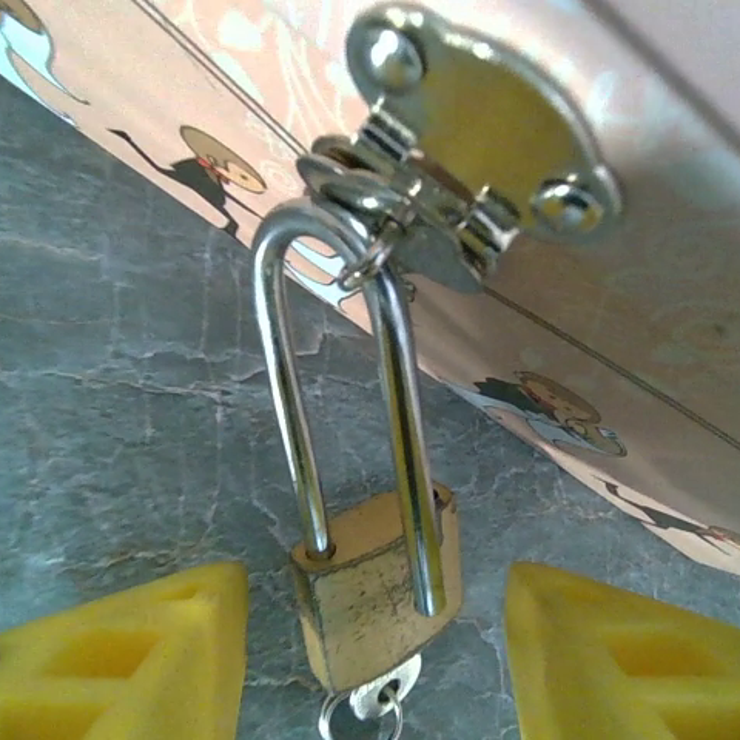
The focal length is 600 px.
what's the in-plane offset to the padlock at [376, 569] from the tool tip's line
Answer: left 0.1 centimetres; up 0.3 centimetres
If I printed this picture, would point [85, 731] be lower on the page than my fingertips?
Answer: yes
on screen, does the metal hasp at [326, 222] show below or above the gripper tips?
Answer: above
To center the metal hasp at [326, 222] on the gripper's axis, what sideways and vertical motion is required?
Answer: left 0.6 centimetres; up 5.9 centimetres
